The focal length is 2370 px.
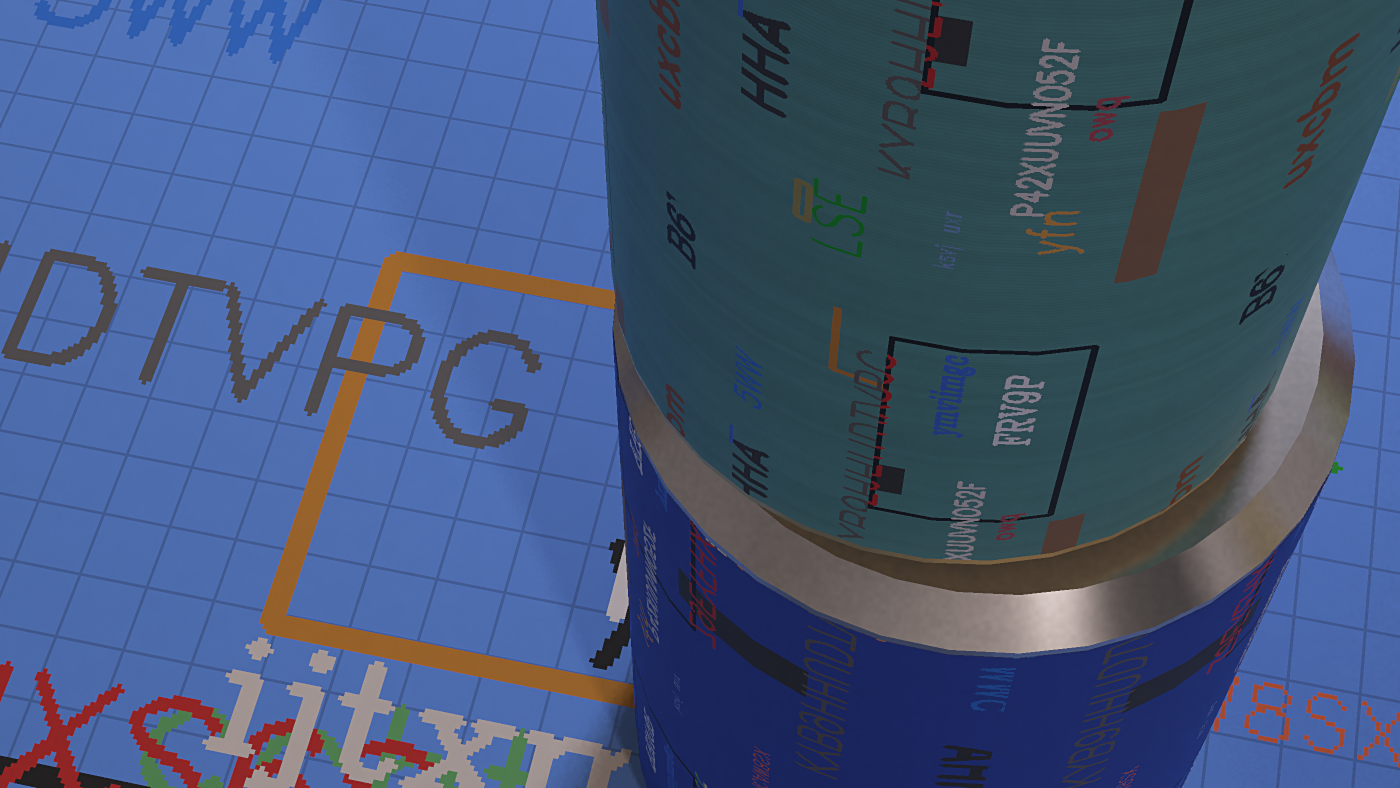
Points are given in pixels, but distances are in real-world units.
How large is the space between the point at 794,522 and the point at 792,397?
2.2 cm

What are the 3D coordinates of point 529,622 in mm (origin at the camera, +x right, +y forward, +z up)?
(-24, 337, -32)

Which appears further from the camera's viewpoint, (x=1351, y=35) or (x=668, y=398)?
(x=668, y=398)

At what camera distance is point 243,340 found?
36.1cm

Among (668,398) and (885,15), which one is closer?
(885,15)

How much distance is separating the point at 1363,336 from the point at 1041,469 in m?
0.178

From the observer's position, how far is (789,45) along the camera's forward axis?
0.525 feet

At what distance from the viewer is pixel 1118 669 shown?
0.226 meters

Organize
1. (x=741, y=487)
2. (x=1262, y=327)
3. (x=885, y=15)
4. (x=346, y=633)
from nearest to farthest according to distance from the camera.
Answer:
1. (x=885, y=15)
2. (x=1262, y=327)
3. (x=741, y=487)
4. (x=346, y=633)

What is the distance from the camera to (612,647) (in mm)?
335

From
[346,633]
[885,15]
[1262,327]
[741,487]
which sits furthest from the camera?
[346,633]

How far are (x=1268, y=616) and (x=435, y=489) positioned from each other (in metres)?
0.122

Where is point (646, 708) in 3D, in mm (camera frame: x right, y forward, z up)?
(-7, 291, -39)

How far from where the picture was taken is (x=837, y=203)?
17.2cm

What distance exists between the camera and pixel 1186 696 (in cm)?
24.5

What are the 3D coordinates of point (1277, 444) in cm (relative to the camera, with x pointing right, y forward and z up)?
(5.5, 22.5, -0.5)

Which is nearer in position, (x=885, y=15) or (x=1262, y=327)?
(x=885, y=15)

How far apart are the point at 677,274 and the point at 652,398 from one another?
2.8 cm

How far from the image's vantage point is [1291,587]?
340 mm

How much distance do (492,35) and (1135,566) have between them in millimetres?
203

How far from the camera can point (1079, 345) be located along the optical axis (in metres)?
0.183

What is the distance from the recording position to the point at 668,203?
0.190 m

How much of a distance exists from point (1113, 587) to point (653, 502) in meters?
0.047
